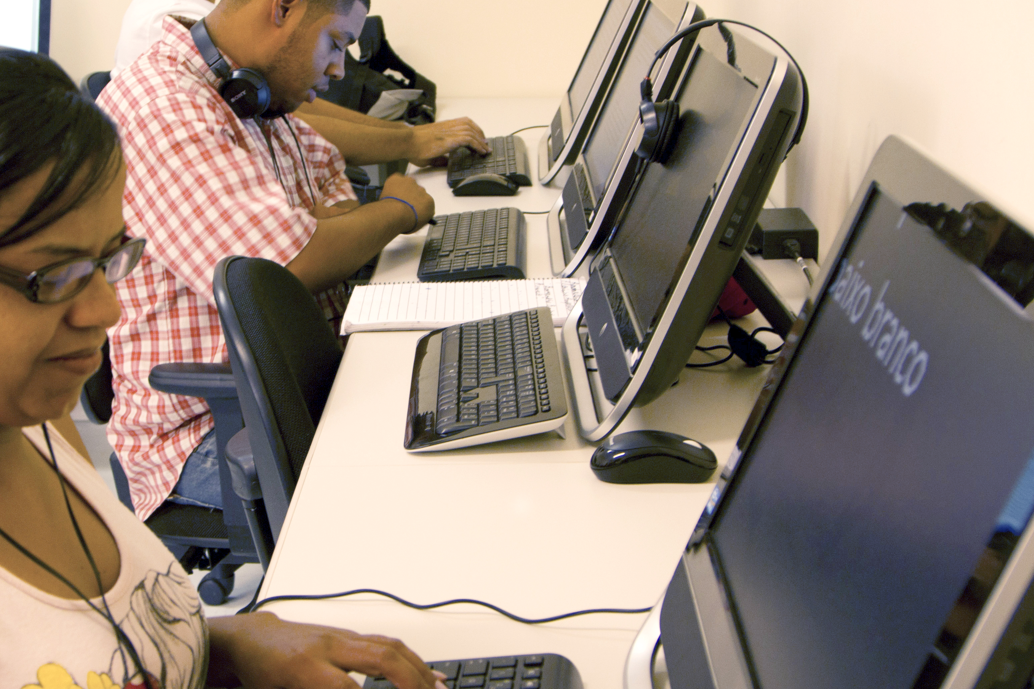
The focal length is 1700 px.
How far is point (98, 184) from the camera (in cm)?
121.3
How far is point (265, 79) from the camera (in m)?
2.338
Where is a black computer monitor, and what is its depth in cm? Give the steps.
Pixel: (681, 231)
Opposite edges: (585, 434), (764, 51)
Span in pixels = √((764 − 585)² + (434 − 51)²) = 423 px
Actual span ≈ 39.9 cm
Depth = focal length × actual span / span in pixels = 1700 × 39.9 / 423 = 160.4 cm
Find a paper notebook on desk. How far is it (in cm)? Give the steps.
Pixel: (455, 301)
Opposite edges: (345, 312), (583, 291)
Span in pixels = √((583 − 345)² + (312 − 291)²) = 239 px
Actual span ≈ 29.7 cm
Depth = focal length × actual span / span in pixels = 1700 × 29.7 / 239 = 211.3 cm
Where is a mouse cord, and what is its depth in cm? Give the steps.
Pixel: (438, 603)
Opposite edges: (255, 596), (649, 610)
Span in pixels = √((649 − 255)² + (610 − 596)²) = 394 px
Actual span ≈ 33.5 cm
Depth = focal length × actual span / span in pixels = 1700 × 33.5 / 394 = 144.5 cm
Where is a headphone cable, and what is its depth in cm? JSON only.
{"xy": [46, 564], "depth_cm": 126.4}
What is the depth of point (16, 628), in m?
1.193
